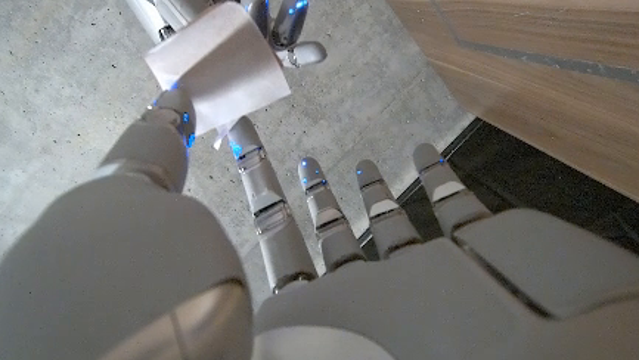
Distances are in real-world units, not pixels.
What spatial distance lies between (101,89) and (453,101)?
859 mm

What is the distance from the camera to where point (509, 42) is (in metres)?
0.46

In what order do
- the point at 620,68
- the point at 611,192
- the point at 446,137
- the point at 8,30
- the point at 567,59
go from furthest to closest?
1. the point at 446,137
2. the point at 8,30
3. the point at 611,192
4. the point at 567,59
5. the point at 620,68

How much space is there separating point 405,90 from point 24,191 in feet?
3.25

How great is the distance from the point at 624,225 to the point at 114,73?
99.1 centimetres

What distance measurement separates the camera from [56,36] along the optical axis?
2.203ft

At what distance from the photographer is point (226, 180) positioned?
34.00 inches

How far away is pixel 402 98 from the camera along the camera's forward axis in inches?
33.56

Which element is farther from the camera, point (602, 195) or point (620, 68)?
point (602, 195)

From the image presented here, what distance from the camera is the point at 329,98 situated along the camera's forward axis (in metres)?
0.82

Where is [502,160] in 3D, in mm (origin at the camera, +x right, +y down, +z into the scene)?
(406, -40, 762)

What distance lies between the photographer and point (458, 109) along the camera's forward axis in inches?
34.92

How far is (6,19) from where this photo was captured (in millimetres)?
644

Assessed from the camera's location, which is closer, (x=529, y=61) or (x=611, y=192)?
(x=529, y=61)

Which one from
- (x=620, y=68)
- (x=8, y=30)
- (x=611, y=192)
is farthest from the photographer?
(x=8, y=30)

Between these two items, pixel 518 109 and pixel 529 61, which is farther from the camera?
pixel 518 109

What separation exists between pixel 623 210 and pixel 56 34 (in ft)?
3.59

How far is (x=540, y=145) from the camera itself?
631 millimetres

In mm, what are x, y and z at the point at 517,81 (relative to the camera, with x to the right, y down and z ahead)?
(300, -137, 524)

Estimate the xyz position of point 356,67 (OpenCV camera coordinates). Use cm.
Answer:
(8.6, -24.9, 80.1)

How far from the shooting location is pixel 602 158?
483 millimetres

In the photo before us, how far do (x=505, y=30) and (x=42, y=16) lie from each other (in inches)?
33.62

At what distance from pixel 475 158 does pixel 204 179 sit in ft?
2.25
